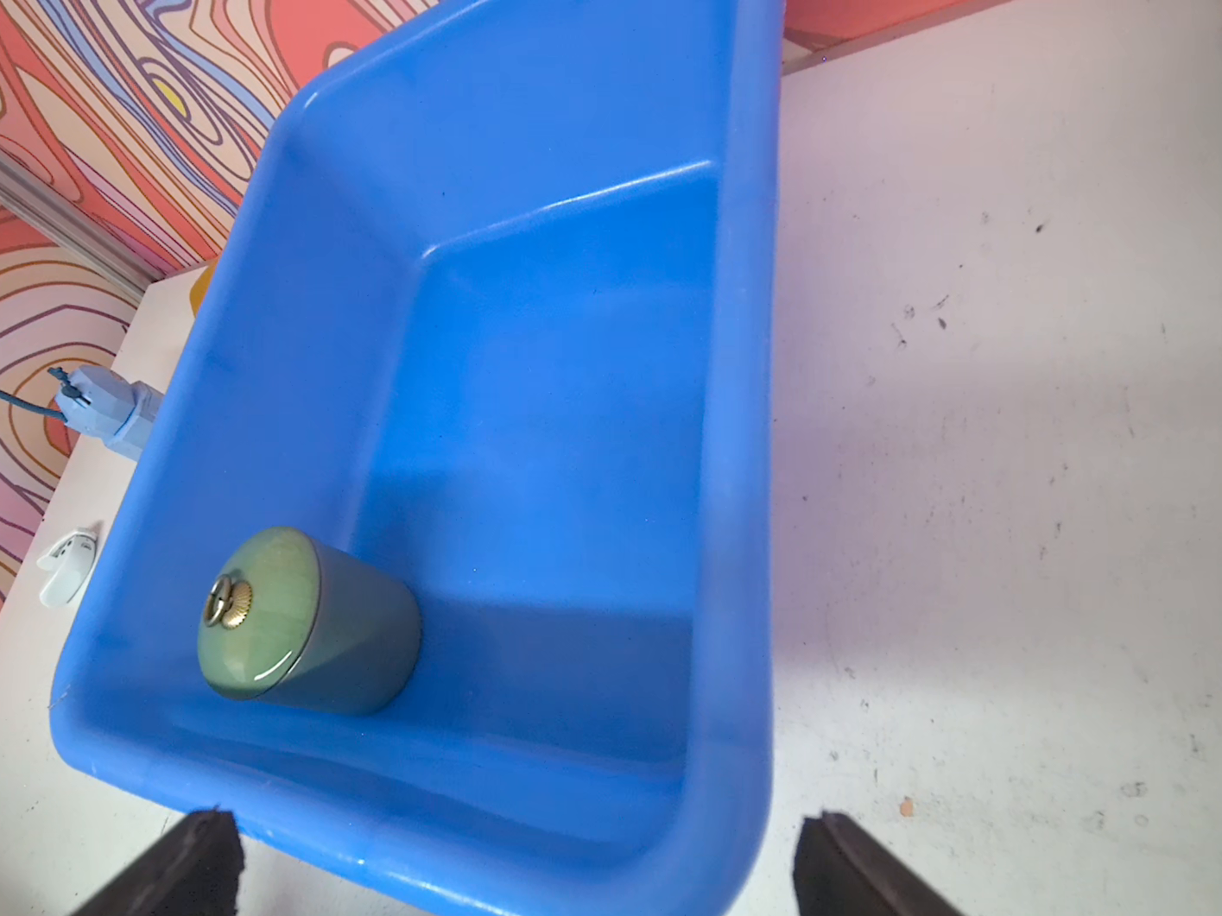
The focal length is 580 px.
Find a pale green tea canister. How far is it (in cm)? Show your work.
Position in the image: (310, 628)
Edge pixels: (204, 605), (421, 635)
Apparent size = sqrt((421 - 204)^2 + (635 - 605)^2) = 219 px
Actual size ≈ 10.8 cm
Depth = focal length * actual size / apparent size = 580 * 10.8 / 219 = 28.6 cm
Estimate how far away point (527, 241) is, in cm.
41.9
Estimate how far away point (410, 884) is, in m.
0.16
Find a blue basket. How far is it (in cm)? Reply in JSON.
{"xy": [483, 314], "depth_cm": 41.5}
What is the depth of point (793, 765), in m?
0.23
